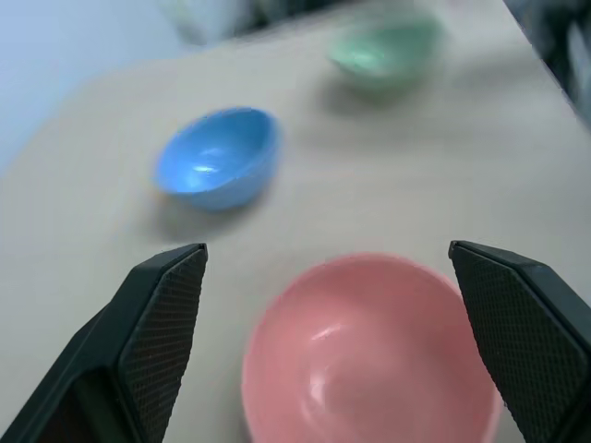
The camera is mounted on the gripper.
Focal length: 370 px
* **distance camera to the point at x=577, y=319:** 0.062 metres
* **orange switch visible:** no
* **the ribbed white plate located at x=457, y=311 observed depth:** not found
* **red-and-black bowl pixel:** not found
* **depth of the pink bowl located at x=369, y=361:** 0.238 metres
